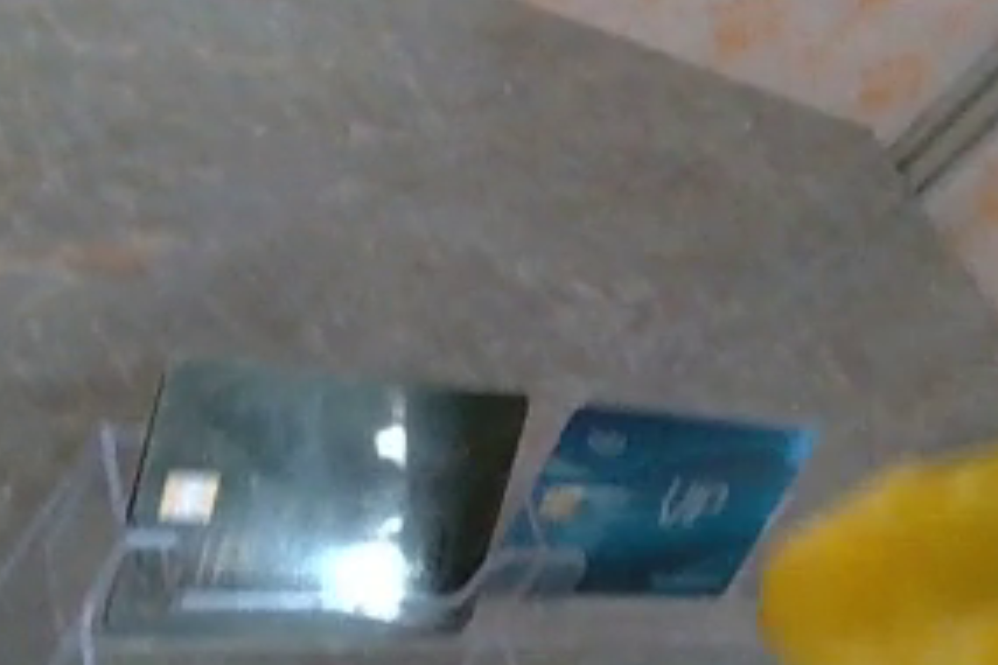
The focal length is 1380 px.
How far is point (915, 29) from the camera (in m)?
0.86
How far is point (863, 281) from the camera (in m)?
0.75
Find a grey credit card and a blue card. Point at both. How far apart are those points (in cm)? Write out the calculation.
Grey credit card: pixel (313, 491), depth ≈ 27.2 cm
Blue card: pixel (663, 495), depth ≈ 33.3 cm
Offset across the image ≈ 8.0 cm
Depth offset = 33.3 - 27.2 = 6.1 cm
Straight-line distance = √(offset across the image² + depth offset²) = √(8.0² + 6.1²) = 10.1 cm
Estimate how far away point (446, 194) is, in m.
0.56
